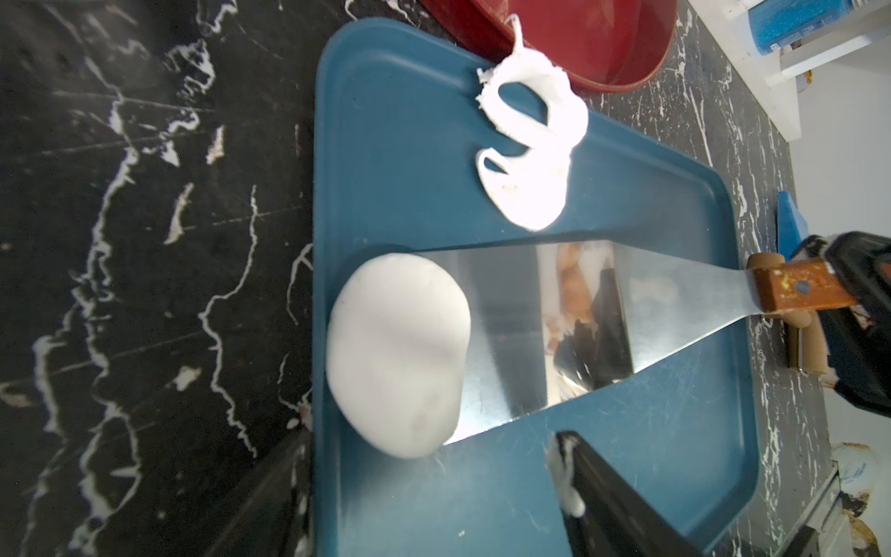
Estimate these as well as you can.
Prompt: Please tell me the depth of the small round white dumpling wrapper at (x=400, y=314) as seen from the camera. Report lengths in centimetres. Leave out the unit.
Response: 11.6

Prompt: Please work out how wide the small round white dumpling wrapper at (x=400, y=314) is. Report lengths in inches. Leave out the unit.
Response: 2.0

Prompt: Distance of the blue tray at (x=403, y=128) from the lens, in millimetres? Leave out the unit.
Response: 134

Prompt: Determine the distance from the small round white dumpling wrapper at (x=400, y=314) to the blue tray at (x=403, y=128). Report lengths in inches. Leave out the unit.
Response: 2.9

